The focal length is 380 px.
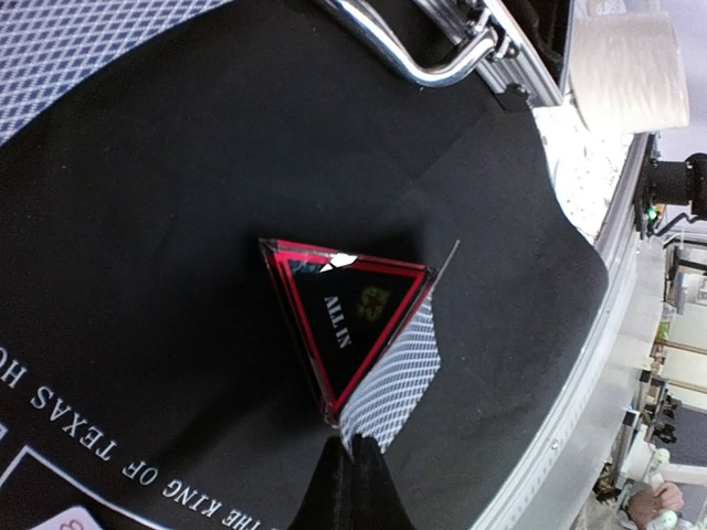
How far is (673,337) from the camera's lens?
348.0 cm

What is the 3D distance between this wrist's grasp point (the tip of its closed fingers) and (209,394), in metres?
0.043

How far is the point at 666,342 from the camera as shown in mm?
3577

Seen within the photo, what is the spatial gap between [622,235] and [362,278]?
1.184 ft

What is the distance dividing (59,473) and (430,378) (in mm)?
139

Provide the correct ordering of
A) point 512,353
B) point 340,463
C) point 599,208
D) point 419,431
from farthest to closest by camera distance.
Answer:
point 599,208, point 512,353, point 419,431, point 340,463

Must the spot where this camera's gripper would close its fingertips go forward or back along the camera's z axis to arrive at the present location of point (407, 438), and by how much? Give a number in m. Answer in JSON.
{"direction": "forward", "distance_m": 0.052}

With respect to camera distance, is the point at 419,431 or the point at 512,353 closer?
the point at 419,431

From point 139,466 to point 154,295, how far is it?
5.2 centimetres

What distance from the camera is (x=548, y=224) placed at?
0.205 m

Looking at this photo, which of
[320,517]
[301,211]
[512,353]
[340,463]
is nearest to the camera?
[320,517]

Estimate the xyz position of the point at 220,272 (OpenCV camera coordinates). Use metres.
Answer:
(-0.035, 0.003, 0.097)

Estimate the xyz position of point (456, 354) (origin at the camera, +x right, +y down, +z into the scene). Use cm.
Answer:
(4.7, 4.2, 16.0)

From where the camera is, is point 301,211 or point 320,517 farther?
point 301,211

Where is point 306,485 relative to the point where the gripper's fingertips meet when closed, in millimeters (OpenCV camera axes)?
(-17, 31, 28)

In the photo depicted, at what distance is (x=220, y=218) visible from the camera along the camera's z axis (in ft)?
0.313

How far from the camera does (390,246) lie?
132mm

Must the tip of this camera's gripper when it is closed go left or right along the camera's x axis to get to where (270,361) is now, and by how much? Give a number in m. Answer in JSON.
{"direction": "left", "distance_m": 0.025}

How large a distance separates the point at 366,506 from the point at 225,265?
6.9 centimetres

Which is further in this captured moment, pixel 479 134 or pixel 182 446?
pixel 479 134

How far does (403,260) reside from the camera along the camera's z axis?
0.136 meters

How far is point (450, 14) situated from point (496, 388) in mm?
173

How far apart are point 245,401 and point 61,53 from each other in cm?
10.7

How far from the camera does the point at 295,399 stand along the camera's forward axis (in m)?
0.116

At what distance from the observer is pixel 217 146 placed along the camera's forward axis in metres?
0.092

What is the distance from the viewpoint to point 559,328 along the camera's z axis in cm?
20.4

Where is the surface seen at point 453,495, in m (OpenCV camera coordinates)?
(0.052, 0.119, 0.160)
